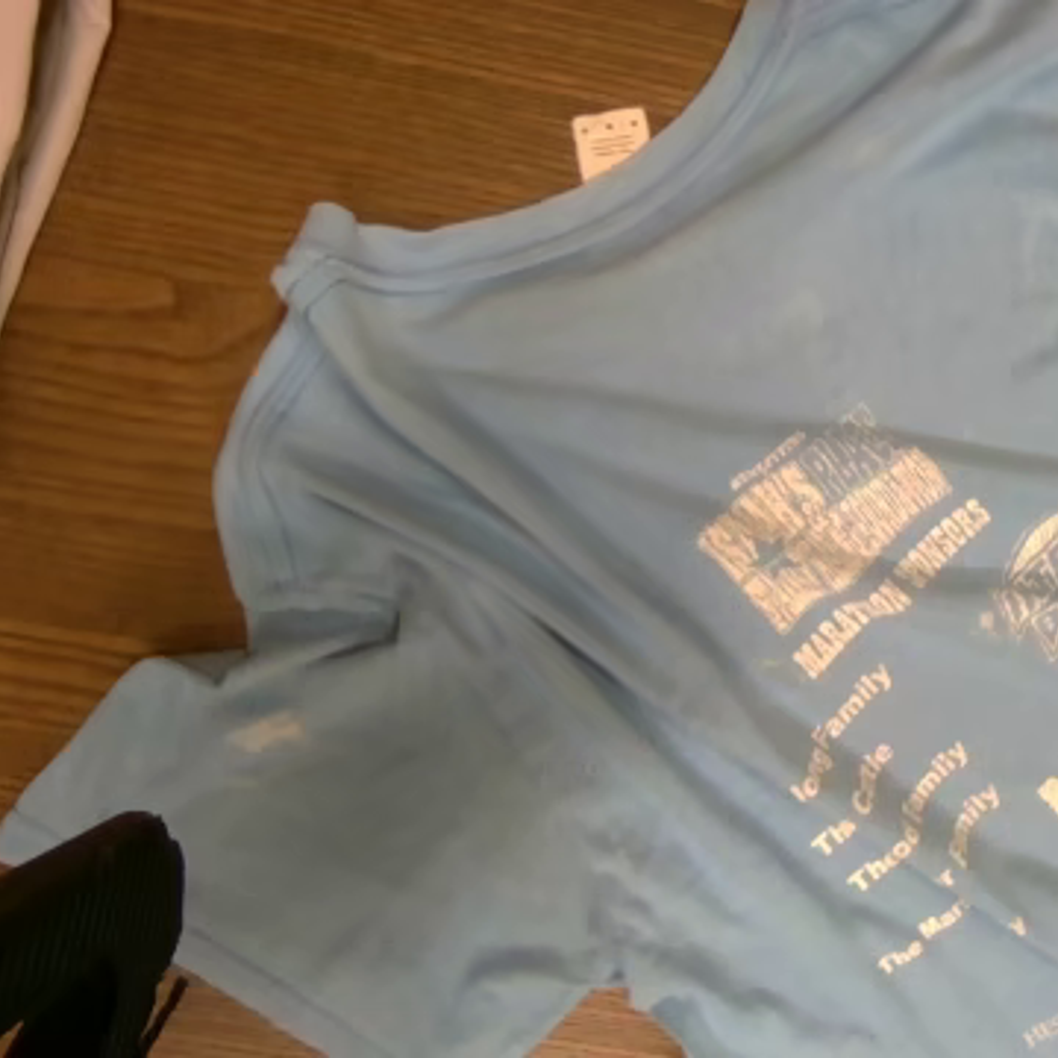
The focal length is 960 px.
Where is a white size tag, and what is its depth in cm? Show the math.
Location: (612, 133)
Endpoints: (578, 149), (648, 137)
Size in pixels = sqrt((648 - 578)^2 + (149 - 137)^2) = 71 px
True size: about 2.5 cm
Distance = focal length * true size / size in pixels = 960 * 2.5 / 71 = 33.8 cm
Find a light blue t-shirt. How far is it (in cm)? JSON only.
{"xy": [789, 471], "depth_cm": 34.4}
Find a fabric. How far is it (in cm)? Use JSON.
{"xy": [4, 57], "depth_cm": 28.0}
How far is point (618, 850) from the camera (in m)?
0.34
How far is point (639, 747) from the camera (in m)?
0.34
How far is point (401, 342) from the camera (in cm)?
32.6
